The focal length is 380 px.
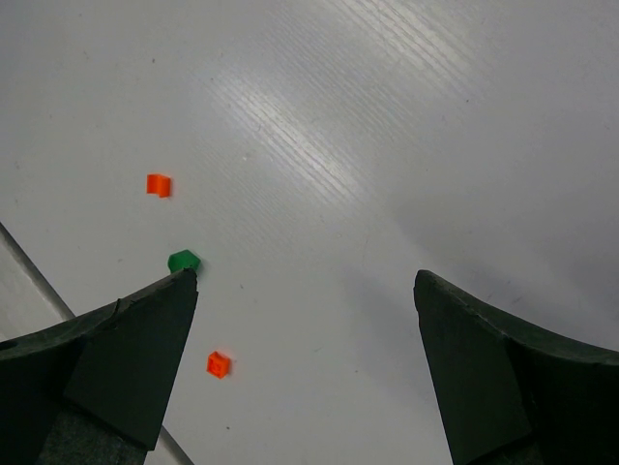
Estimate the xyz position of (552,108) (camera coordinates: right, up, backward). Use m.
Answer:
(0.117, 0.060, -0.187)

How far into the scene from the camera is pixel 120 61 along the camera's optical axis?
30.0 centimetres

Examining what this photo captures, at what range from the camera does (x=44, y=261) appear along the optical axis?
407 millimetres

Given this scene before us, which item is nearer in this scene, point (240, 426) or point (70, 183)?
point (240, 426)

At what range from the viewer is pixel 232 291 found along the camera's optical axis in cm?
30.0

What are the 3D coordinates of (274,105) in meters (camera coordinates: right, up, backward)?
(-0.028, 0.083, -0.251)

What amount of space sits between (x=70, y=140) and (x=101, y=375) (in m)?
0.337

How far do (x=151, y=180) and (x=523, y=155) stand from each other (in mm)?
264

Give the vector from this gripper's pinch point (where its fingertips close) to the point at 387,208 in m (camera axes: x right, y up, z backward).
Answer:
(0.048, 0.032, -0.084)

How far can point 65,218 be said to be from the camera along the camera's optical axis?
37.5 cm

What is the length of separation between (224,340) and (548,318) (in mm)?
235

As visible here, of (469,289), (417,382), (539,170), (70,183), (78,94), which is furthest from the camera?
(70,183)

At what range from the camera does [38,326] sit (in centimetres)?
43.1

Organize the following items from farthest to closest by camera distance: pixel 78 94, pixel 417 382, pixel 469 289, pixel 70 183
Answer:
pixel 70 183 → pixel 78 94 → pixel 417 382 → pixel 469 289

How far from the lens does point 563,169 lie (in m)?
0.190

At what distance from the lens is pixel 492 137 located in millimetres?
201

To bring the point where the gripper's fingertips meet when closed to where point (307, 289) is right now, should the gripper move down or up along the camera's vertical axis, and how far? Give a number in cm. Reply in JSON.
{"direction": "down", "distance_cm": 2.3}

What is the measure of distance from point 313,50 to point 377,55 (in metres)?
0.041

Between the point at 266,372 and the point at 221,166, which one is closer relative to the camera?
the point at 221,166

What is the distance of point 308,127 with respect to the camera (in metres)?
0.244

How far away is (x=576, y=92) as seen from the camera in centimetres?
18.1

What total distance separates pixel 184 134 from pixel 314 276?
147 mm

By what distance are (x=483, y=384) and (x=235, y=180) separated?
0.740 ft

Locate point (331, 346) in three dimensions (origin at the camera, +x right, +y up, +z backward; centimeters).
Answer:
(1.0, -8.3, -27.2)

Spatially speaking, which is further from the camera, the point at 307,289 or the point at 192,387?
the point at 192,387

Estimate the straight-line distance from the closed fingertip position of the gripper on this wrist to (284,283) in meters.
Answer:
0.131

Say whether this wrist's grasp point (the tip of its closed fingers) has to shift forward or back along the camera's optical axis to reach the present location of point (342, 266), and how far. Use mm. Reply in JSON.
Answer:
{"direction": "forward", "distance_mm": 105}
